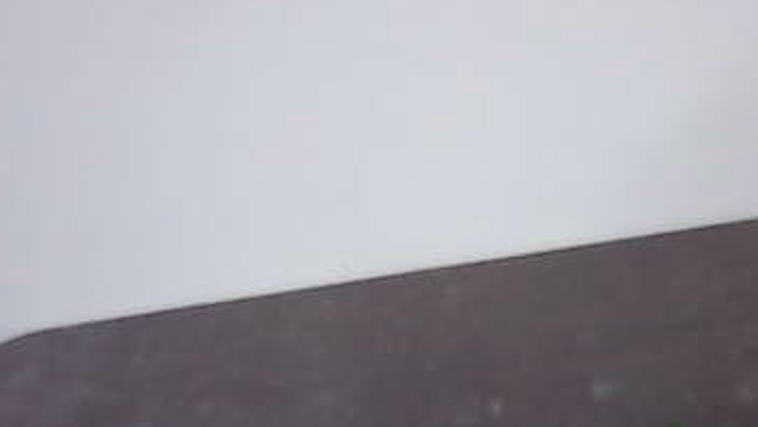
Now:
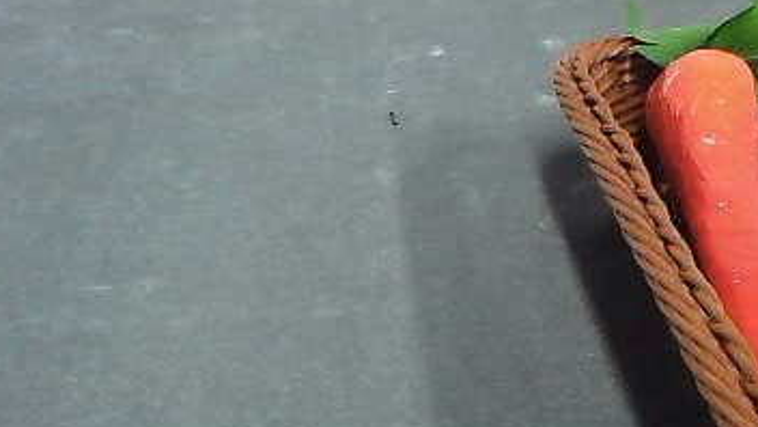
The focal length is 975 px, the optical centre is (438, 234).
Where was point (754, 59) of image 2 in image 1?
out of view
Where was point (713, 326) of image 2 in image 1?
out of view
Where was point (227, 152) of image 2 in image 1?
out of view
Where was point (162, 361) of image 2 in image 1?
out of view
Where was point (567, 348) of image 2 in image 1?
out of view
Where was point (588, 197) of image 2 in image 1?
out of view
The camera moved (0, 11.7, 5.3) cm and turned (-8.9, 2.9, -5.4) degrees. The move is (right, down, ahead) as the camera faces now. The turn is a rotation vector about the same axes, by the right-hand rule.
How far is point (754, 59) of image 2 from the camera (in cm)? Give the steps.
Same point in image 1: out of view, so can't triangulate
Estimated depth ≈ 37.2 cm
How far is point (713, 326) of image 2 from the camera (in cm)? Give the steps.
Same point in image 1: out of view, so can't triangulate
Estimated depth ≈ 23.6 cm
